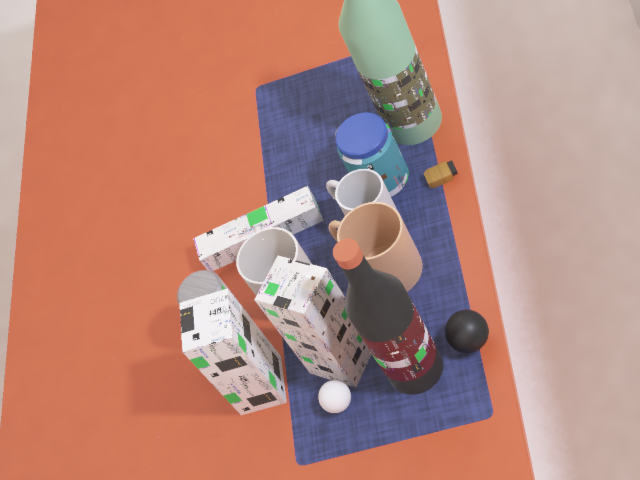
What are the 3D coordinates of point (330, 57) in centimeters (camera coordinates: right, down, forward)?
(1.7, -29.7, 187.6)

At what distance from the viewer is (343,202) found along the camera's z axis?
163.2cm

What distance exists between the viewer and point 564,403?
6.800ft

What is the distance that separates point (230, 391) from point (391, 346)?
0.810ft

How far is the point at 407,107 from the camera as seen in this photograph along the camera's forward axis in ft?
5.42

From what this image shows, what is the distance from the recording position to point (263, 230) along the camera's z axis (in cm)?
158.6

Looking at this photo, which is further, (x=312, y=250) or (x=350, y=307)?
(x=312, y=250)

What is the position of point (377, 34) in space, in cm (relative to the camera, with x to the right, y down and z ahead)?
(7.6, -27.3, 153.3)

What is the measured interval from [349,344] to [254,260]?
209 mm

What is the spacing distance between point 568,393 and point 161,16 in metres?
1.00

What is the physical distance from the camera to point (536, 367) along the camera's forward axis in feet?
6.98

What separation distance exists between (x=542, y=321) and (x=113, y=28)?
3.156 feet

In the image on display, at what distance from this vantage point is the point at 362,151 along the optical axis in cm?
159.4

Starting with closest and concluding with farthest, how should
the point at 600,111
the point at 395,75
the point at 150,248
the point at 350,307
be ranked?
1. the point at 350,307
2. the point at 395,75
3. the point at 150,248
4. the point at 600,111

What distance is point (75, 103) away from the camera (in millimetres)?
2019

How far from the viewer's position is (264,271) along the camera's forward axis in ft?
5.39

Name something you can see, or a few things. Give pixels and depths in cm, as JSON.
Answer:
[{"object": "box", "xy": [313, 320], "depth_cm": 139.4}]

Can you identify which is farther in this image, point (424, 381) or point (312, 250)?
point (312, 250)
